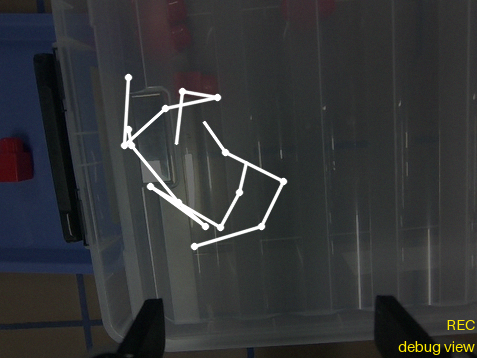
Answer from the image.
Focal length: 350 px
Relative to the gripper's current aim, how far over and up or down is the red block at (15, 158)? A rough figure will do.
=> 30cm left, 5cm up
